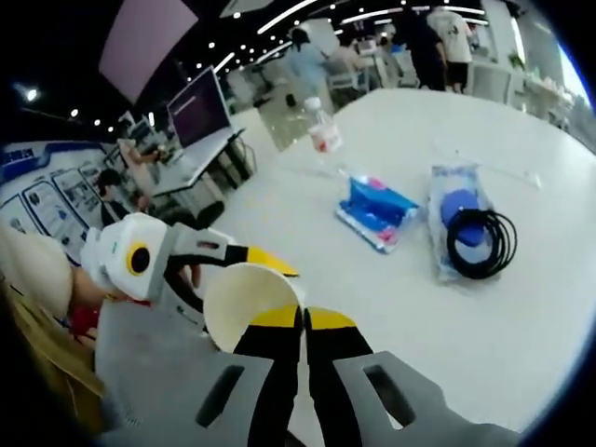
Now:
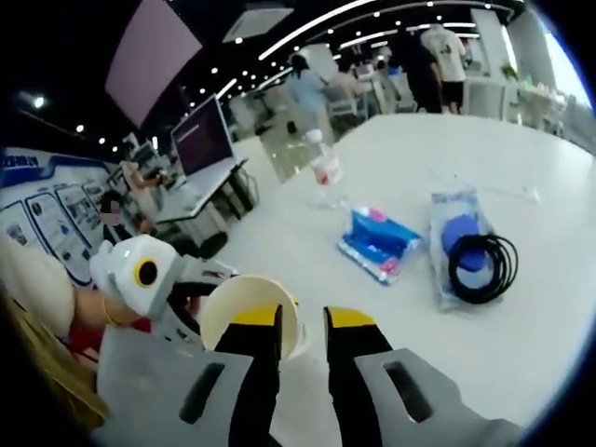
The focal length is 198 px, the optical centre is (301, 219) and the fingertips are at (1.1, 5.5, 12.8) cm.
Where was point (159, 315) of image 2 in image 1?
[158, 295]
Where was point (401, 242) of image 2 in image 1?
[400, 211]
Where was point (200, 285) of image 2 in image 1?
[198, 257]
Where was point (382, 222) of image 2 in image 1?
[381, 190]
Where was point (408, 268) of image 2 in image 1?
[406, 237]
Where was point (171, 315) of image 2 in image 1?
[169, 291]
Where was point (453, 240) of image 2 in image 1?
[452, 213]
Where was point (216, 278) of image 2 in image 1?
[213, 250]
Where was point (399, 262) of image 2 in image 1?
[397, 230]
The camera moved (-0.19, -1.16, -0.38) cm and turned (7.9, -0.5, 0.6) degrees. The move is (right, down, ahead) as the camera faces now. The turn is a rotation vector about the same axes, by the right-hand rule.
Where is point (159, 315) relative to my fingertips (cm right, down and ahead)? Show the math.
Match in image 1: (158, 295)
Lens distortion: too large to triangulate
Estimated depth ≈ 13.7 cm
Right of the camera ≈ -13.7 cm
Down from the camera ≈ 9.3 cm
From the fingertips = (right, down, depth) - fingertips = (-13.7, 9.3, 13.7) - (1.1, 5.5, 12.8) = (-14.8, 3.8, 0.9) cm
Between the fingers? no
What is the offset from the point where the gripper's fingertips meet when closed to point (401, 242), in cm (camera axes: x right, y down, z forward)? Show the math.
Match in image 1: (400, 211)
Lens distortion: small
With the camera's turn undone = (400, 211) rotated by (-7.9, 0.5, -0.6) degrees = (403, 237)
Disparity in y = 237 - 242 = -5 px, too small to triangulate
Estimated depth ≈ 25.6 cm
Right of the camera ≈ 14.3 cm
Down from the camera ≈ 3.3 cm
From the fingertips = (right, down, depth) - fingertips = (14.3, 3.3, 25.6) - (1.1, 5.5, 12.8) = (13.2, -2.2, 12.8) cm
Between the fingers? no
